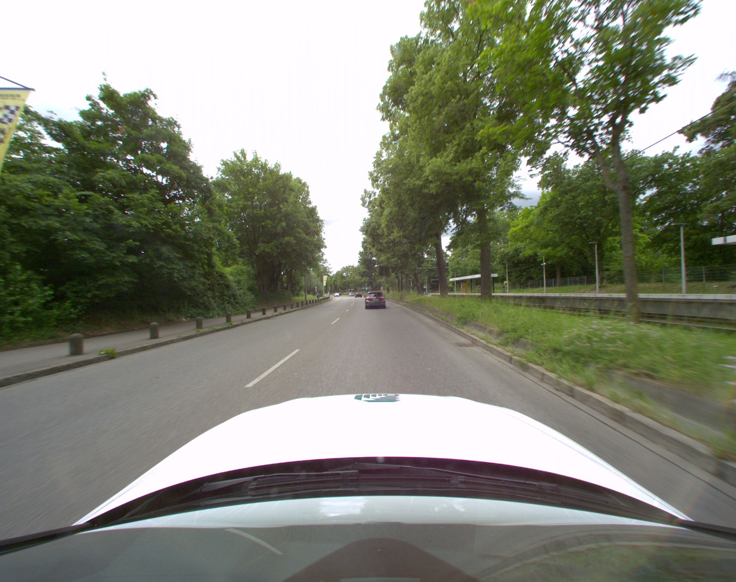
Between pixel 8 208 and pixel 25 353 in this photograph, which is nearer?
pixel 25 353

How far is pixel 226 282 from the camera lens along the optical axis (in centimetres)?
2020

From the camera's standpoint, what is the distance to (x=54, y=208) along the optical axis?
10.3 m

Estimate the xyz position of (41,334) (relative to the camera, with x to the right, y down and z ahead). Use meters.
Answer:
(-11.18, 1.49, 9.26)

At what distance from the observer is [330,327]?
11.9 m

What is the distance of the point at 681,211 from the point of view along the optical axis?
20.8 meters

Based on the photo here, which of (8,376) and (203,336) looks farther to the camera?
(203,336)

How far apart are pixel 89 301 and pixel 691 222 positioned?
35.2 m

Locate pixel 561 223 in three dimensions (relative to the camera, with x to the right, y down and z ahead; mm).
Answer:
(19361, -6652, 28331)

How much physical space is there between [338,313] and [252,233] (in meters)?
16.1

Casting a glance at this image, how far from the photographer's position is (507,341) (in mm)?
6534

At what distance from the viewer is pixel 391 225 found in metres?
12.5

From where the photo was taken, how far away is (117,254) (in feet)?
35.9

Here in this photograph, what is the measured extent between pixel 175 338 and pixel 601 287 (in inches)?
1266

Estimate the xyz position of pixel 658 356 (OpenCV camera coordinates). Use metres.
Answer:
(3.74, 0.86, 3.61)

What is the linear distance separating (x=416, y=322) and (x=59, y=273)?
1490 centimetres

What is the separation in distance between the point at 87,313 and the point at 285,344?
34.6 feet

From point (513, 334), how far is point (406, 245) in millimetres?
11836

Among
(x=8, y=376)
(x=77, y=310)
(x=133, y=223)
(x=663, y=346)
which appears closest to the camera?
(x=663, y=346)

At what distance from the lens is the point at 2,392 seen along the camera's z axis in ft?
16.2

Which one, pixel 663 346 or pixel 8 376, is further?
pixel 8 376

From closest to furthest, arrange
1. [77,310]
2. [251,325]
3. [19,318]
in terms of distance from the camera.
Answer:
[19,318] < [77,310] < [251,325]

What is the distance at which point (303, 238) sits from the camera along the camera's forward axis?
90.8 ft
